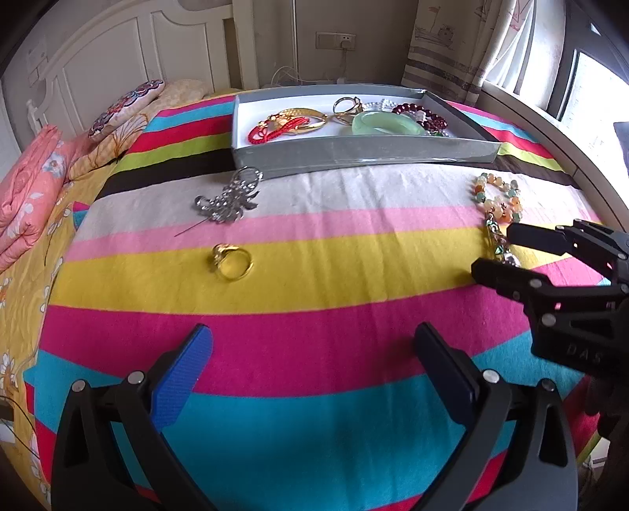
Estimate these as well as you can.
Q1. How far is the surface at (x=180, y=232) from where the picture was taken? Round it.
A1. 15 centimeters.

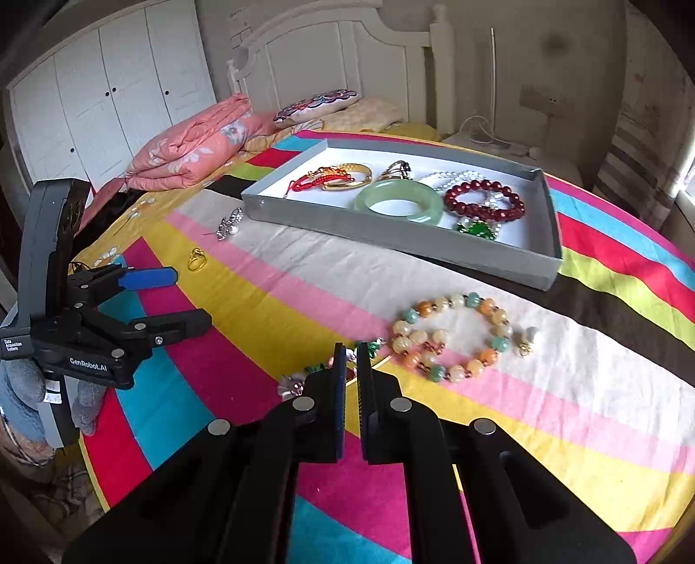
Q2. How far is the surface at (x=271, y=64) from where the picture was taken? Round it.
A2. 113 centimeters.

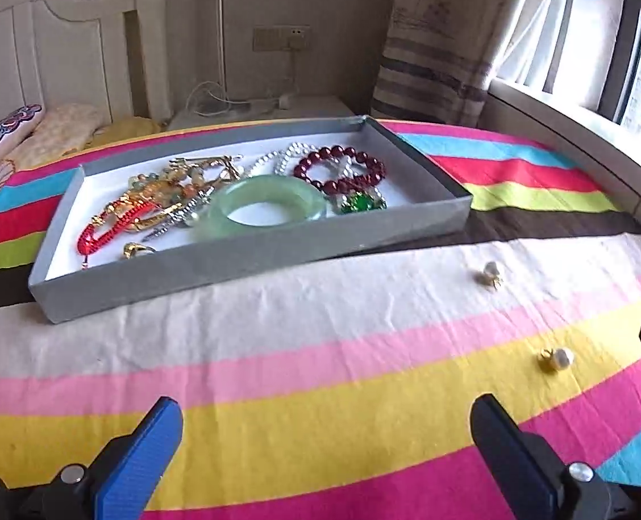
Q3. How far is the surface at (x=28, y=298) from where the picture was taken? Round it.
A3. 18 centimeters.

